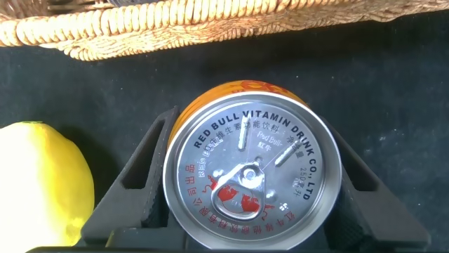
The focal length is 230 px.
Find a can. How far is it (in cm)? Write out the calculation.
Position in the image: (251, 178)
Edge pixels: (164, 165), (341, 165)
Size in pixels = 341 - 164 = 177 px
Actual size ≈ 6.7 cm
Depth = focal length × actual size / size in pixels = 230 × 6.7 / 177 = 8.7 cm
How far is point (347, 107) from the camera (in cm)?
15.4
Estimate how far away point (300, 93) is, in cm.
15.1
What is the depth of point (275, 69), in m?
0.148
